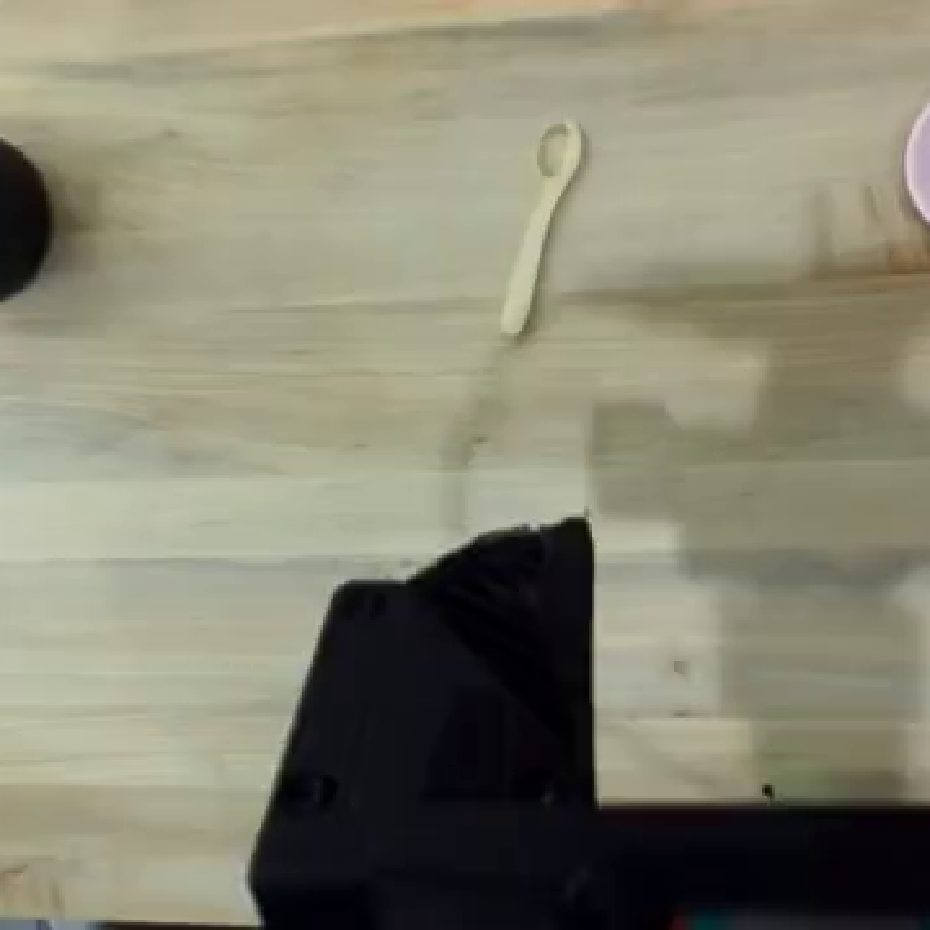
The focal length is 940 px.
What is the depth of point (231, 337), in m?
0.51
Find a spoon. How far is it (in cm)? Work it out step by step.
Pixel: (559, 171)
Edges: (520, 334), (568, 122)
Size in pixels = sqrt((568 - 520)^2 + (334 - 122)^2) = 217 px
True size: about 10.9 cm
Depth = focal length * true size / size in pixels = 940 * 10.9 / 217 = 47.2 cm
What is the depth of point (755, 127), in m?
0.46
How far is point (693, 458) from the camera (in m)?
0.49
